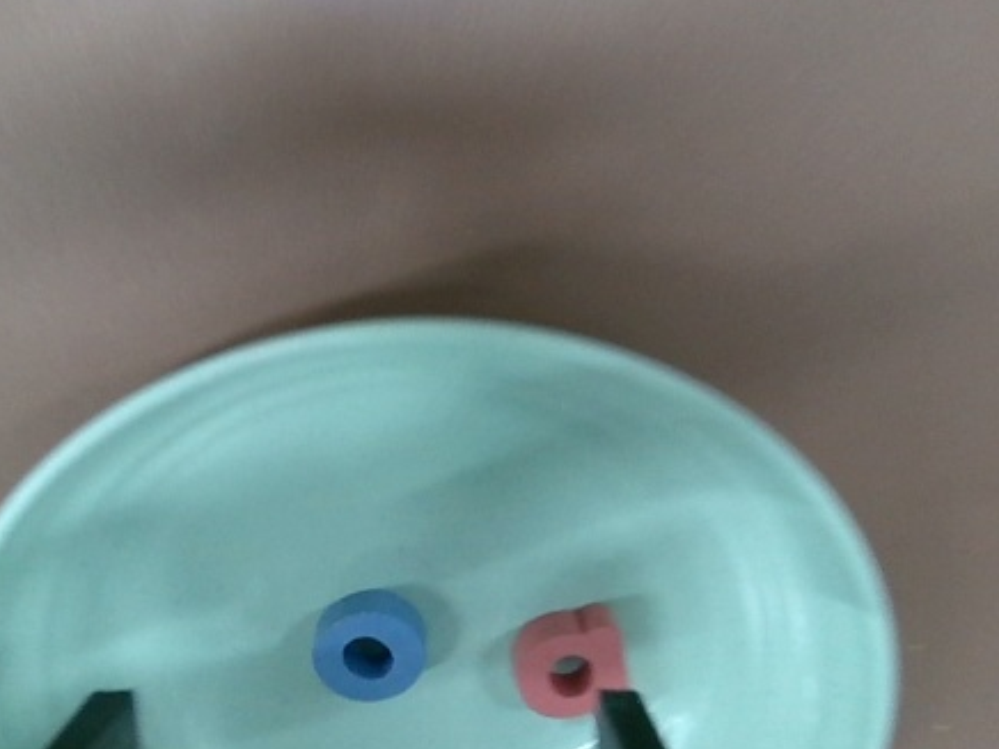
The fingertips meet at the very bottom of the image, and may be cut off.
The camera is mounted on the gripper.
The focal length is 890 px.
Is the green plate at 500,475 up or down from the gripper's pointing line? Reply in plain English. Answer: In the end effector's frame, pointing straight at the green plate at 500,475 requires the gripper to move up.
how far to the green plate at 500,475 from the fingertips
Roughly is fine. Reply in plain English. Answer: The gap between the jaw tips and the green plate at 500,475 is about 5 centimeters.
